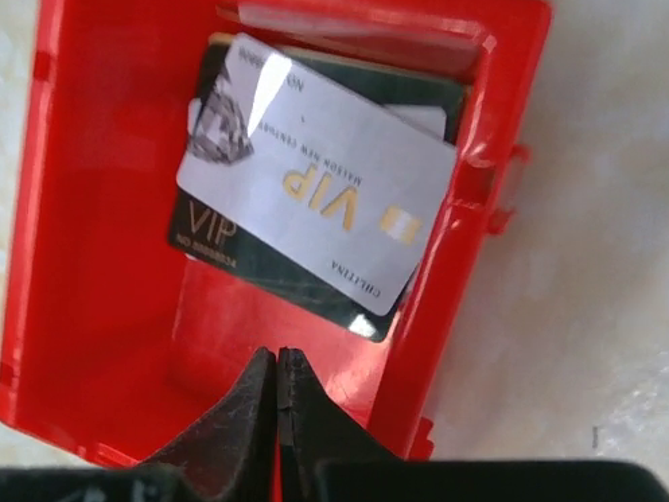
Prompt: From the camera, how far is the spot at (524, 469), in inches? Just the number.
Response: 1.3

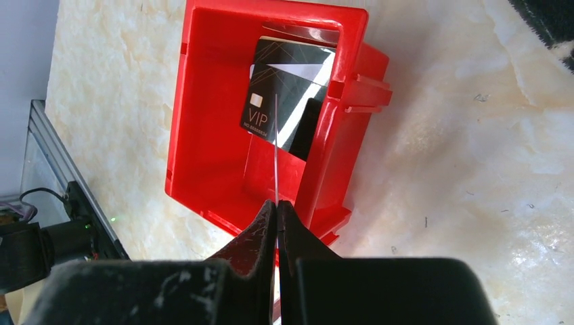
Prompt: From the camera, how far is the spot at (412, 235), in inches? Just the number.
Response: 7.9

